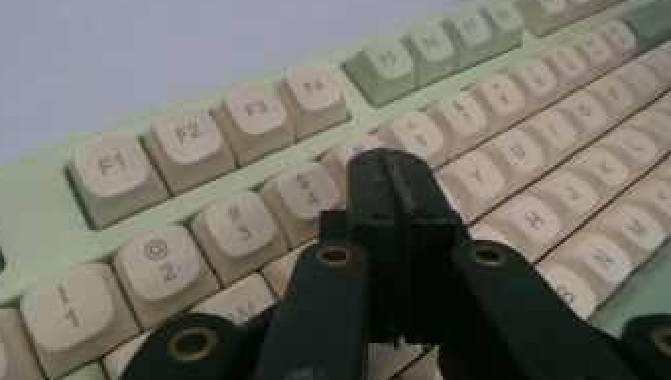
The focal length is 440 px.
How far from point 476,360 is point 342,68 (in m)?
0.103

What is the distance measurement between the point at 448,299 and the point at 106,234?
7.7cm

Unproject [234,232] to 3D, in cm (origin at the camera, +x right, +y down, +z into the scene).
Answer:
(-2.3, 1.0, 10.1)

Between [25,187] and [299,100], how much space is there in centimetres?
7.0

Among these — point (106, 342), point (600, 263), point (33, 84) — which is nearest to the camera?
point (106, 342)

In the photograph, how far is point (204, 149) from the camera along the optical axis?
109 millimetres

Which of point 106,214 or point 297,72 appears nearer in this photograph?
point 106,214

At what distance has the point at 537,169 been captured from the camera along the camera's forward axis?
135mm

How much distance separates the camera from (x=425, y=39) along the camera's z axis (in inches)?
5.71

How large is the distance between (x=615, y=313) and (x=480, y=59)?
9.3cm

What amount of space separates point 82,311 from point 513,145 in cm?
12.1

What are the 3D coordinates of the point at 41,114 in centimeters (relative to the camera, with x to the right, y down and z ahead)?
(-10.1, -2.6, 15.2)

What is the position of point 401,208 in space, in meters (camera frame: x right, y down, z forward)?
(0.012, 0.003, 0.079)

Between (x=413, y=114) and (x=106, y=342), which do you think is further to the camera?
(x=413, y=114)

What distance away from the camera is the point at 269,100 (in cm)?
11.9

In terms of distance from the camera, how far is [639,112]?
0.162 meters

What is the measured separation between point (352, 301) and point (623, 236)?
0.335 feet

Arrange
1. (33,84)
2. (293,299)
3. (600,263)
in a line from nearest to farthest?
(293,299) → (600,263) → (33,84)

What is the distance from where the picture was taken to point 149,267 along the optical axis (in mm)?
93

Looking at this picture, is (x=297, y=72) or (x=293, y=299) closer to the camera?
(x=293, y=299)

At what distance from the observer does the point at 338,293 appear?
6.4cm

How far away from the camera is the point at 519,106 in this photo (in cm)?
14.2

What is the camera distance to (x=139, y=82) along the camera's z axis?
0.547 ft
